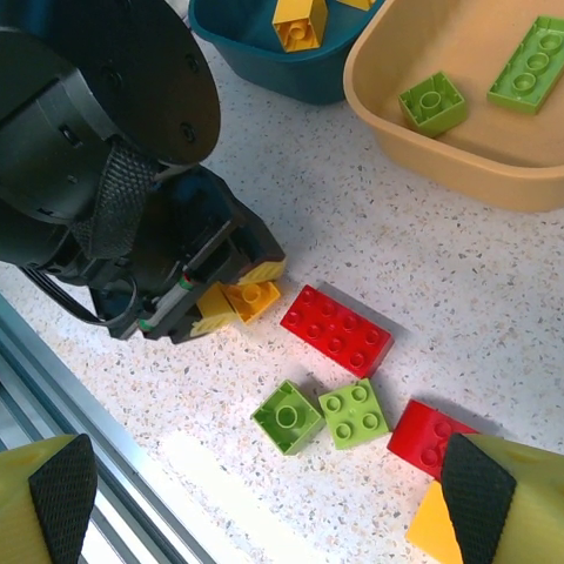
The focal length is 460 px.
Query: To get closer to the lime green lego at (524, 85), which way should the gripper slide sideways in the camera's view, left or right?
Result: Right.
Query: Suppose the lime green lego at (524, 85) was accidentally set down in the small green lego at (355, 417)'s spot. To return it, should it go right or left in this view?
Result: Right.
Query: To make the centring error on the orange-yellow container at (550, 152) worse, should the camera be rotated right or left?
Result: Left.
